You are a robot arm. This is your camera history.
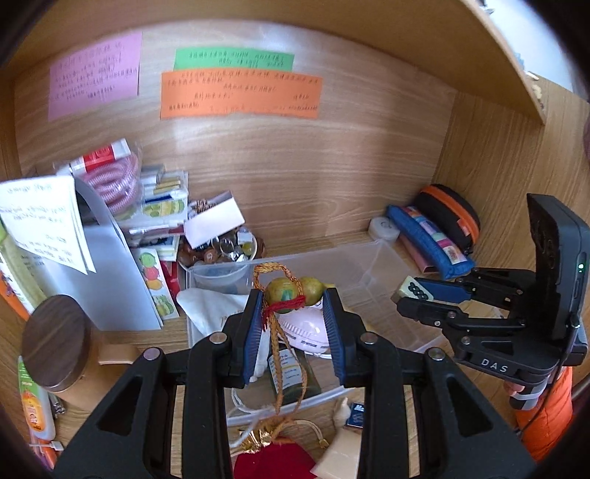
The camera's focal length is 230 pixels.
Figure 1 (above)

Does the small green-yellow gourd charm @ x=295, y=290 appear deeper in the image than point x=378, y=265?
No.
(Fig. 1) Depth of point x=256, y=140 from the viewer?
About 11.0 inches.
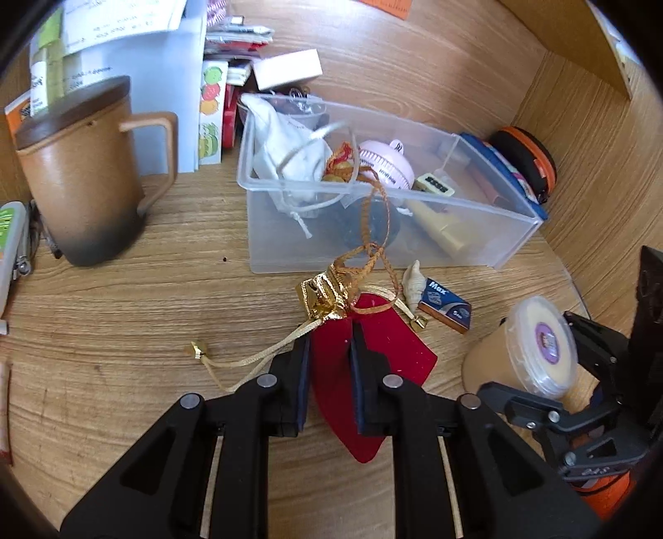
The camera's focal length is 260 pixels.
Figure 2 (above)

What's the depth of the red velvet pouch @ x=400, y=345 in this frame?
About 5.0 inches.
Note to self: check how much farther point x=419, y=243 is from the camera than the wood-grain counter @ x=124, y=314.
About 2.2 inches.
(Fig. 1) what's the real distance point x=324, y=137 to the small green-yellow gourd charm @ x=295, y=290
About 10.6 inches.
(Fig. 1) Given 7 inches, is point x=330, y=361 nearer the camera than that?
No.
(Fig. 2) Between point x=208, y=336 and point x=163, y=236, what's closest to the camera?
Point x=208, y=336.
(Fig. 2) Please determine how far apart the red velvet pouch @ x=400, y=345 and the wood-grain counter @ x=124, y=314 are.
About 6.5 inches.
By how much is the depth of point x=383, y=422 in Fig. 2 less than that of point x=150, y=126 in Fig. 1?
5.8 inches.
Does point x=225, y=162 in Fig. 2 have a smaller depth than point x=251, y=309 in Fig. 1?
No.
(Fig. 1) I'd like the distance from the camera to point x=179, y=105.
About 8.3 inches.
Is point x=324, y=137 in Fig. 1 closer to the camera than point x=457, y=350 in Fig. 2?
No.
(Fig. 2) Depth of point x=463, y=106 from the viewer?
About 13.7 inches.
